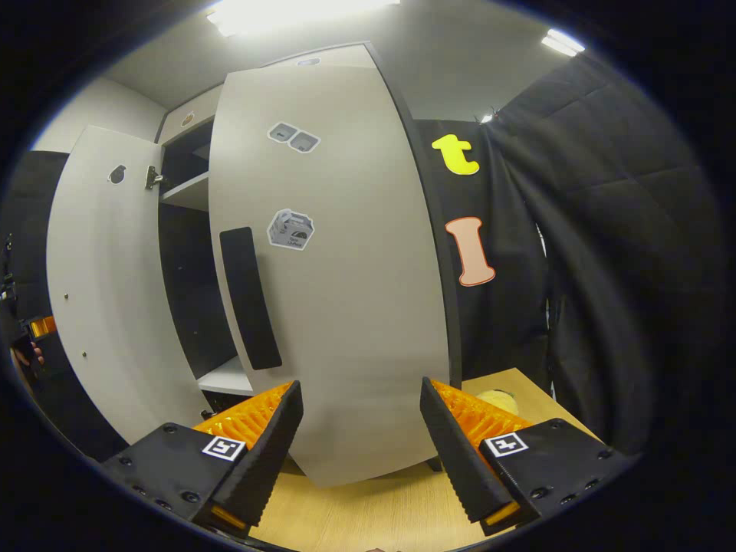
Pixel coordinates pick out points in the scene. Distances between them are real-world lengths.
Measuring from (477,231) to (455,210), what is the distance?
14.0cm

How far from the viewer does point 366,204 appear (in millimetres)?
273

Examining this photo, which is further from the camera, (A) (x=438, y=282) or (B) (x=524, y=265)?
(B) (x=524, y=265)

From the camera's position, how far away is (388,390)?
0.951ft

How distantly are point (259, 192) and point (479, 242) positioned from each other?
3.054 feet

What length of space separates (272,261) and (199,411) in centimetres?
41.0

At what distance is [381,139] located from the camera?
0.890 feet

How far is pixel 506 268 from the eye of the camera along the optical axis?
3.019 feet

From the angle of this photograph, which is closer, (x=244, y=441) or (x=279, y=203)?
(x=244, y=441)

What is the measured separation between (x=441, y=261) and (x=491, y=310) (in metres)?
0.787

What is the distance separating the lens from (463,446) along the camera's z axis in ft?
0.219

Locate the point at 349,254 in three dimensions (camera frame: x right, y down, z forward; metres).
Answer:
(-0.020, -0.027, 0.274)

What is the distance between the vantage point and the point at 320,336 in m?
0.271

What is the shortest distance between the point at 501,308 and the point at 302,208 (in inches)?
37.11

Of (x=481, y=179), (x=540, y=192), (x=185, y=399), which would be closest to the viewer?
(x=185, y=399)

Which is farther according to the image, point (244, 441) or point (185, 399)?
point (185, 399)

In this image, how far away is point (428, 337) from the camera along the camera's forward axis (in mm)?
296

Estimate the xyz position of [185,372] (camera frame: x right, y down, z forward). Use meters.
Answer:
(-0.358, 0.215, 0.349)

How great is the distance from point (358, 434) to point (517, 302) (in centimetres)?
89.2

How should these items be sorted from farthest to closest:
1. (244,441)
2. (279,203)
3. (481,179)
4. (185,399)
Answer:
1. (481,179)
2. (185,399)
3. (279,203)
4. (244,441)

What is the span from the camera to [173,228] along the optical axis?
40.3 centimetres

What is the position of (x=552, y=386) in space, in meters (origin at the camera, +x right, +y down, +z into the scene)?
(0.802, 0.531, 0.732)

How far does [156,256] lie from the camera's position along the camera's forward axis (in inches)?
13.51
